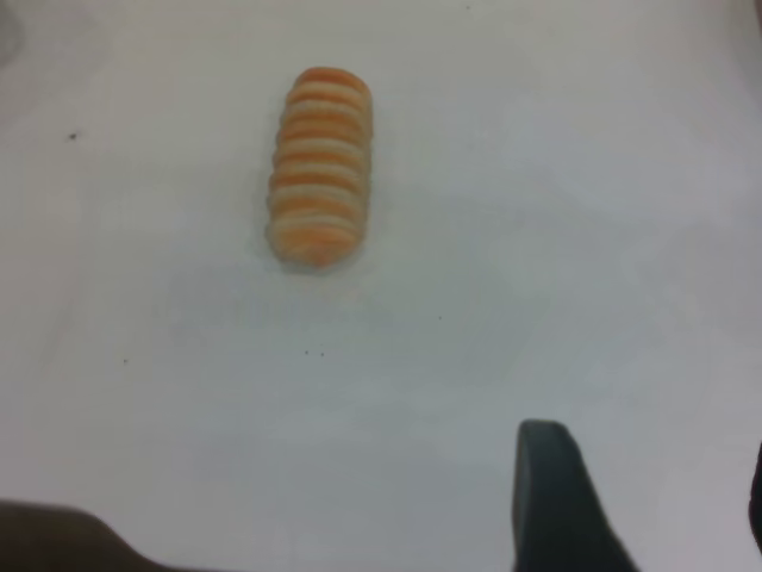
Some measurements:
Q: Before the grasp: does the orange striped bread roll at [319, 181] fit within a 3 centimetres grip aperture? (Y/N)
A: N
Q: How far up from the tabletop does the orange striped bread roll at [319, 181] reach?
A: approx. 4.2 centimetres
